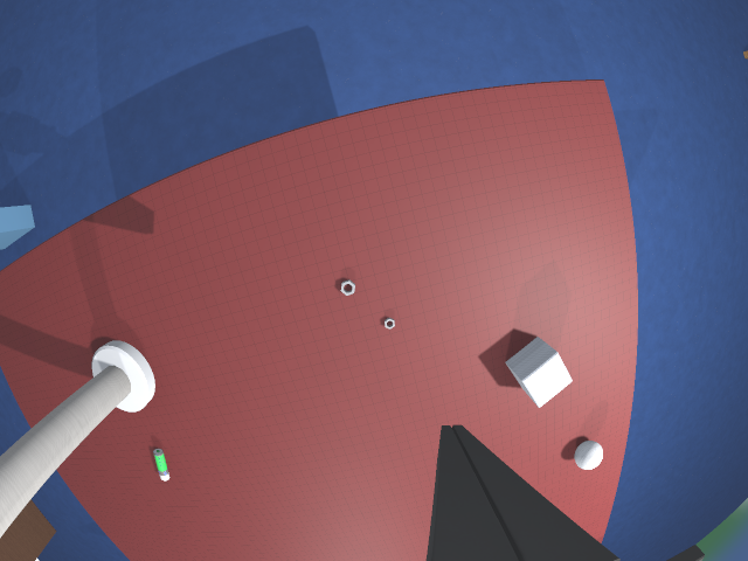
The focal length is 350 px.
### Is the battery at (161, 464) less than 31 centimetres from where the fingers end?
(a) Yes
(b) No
b

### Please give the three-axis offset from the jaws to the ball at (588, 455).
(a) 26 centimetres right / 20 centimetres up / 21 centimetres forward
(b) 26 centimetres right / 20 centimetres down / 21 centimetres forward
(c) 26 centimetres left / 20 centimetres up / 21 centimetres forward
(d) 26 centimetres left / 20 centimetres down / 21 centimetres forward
b

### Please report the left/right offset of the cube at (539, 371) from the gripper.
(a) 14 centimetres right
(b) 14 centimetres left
a

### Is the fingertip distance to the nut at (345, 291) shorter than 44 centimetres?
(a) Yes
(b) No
a

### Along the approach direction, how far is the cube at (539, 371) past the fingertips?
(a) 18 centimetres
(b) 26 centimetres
a

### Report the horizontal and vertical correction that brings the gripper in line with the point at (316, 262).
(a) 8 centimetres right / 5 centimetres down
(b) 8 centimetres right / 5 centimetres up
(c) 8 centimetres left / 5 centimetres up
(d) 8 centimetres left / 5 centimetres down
c

